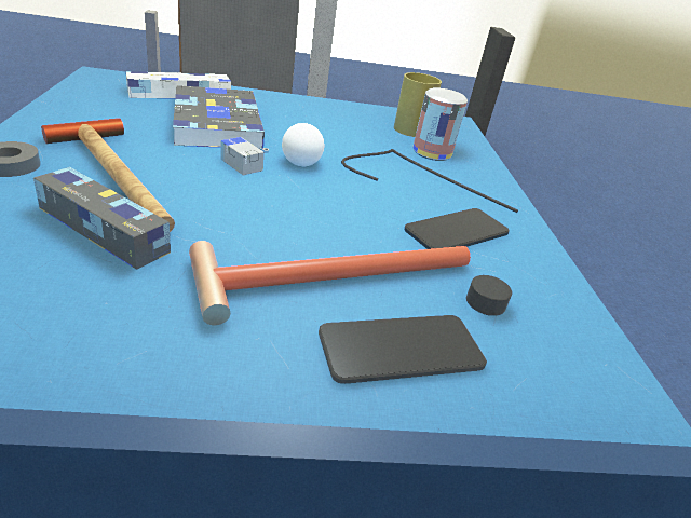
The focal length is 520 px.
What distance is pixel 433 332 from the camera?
0.528 metres

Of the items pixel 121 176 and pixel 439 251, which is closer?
pixel 439 251

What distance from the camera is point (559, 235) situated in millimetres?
2672

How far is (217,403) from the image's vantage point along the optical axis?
1.403 ft

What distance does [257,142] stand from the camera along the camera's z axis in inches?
33.67

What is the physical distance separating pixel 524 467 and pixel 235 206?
1.701 ft

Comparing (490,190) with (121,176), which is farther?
(490,190)

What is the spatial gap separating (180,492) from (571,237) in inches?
107.03

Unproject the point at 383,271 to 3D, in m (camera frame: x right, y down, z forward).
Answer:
(0.044, 0.014, 0.600)

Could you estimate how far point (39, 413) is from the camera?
25.7cm

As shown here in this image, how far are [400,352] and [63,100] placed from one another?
0.777 metres

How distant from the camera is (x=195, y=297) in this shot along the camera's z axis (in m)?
0.532

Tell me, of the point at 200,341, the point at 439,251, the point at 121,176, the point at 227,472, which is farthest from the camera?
the point at 121,176

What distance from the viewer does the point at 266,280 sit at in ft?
1.796

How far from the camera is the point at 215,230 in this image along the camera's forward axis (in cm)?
64.0

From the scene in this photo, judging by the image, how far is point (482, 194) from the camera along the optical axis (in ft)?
2.723

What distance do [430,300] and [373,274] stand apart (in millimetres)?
72

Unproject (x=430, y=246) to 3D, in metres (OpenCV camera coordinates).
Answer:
(0.110, -0.016, 0.669)

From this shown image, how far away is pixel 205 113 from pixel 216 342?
518 millimetres

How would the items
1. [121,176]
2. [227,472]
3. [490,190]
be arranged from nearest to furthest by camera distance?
[227,472]
[121,176]
[490,190]

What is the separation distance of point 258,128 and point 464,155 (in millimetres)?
387

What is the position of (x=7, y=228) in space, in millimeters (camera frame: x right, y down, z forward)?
(-381, -35, 582)

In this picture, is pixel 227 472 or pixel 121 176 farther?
pixel 121 176
